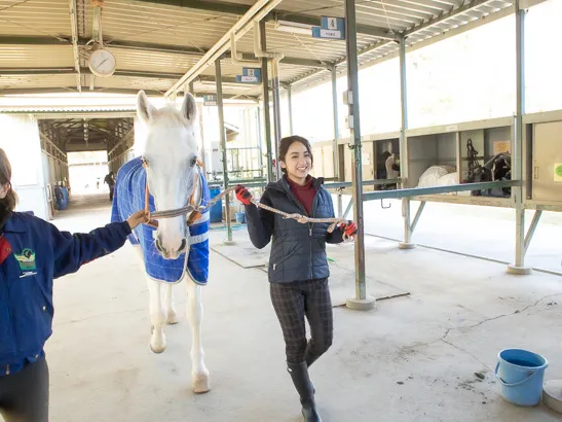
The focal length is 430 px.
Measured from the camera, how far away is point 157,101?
11.2 m

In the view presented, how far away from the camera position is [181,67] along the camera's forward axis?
8.46 meters

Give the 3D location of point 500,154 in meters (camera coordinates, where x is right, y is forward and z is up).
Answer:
(2.73, 5.22, 0.69)

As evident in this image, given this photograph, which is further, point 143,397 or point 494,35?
point 494,35

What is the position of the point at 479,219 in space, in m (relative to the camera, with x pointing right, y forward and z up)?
(4.21, 8.95, -0.19)

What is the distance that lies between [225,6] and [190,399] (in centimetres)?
460

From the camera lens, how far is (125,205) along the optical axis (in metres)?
3.12

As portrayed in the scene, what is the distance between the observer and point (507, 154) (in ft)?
17.1

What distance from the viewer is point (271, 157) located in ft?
19.2

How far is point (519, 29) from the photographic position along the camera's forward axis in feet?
14.5

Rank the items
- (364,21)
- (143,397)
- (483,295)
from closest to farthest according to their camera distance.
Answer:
(143,397), (483,295), (364,21)

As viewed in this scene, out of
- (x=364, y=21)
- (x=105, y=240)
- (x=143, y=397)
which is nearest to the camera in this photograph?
(x=105, y=240)

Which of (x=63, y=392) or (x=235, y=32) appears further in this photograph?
(x=235, y=32)

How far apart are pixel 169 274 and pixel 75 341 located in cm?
141

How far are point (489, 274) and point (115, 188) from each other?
388 cm

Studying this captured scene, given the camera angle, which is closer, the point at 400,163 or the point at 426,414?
the point at 426,414

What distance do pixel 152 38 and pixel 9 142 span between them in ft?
21.1

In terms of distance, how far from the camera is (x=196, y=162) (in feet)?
7.18

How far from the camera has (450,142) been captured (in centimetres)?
652

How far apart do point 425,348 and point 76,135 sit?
29.4m

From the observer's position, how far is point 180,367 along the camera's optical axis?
274cm

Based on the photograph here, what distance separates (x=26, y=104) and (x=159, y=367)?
942 cm

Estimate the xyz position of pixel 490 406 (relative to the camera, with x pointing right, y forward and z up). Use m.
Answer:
(1.06, 2.13, -0.98)
